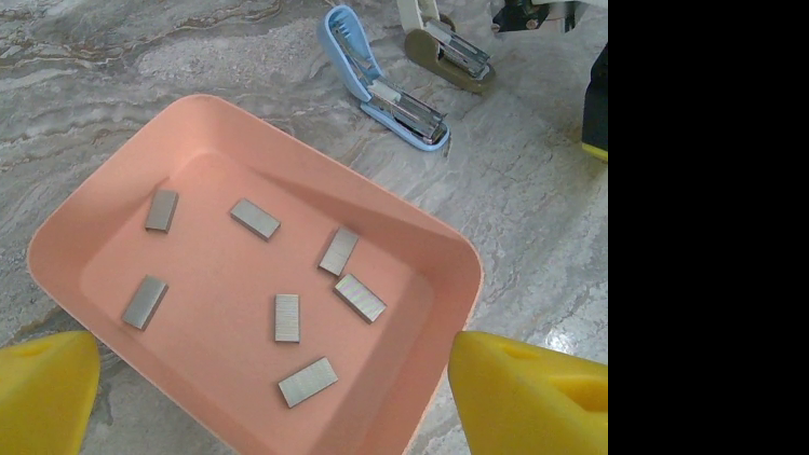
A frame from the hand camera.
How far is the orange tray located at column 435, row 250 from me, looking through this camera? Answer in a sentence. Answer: In this image, the depth of the orange tray located at column 435, row 250 is roughly 0.213 meters.
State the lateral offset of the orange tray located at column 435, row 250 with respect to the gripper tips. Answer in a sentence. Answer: With respect to the gripper tips, the lateral displacement of the orange tray located at column 435, row 250 is 0.082 meters right.
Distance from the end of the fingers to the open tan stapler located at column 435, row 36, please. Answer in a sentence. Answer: The straight-line distance between the gripper tips and the open tan stapler located at column 435, row 36 is 0.271 meters.
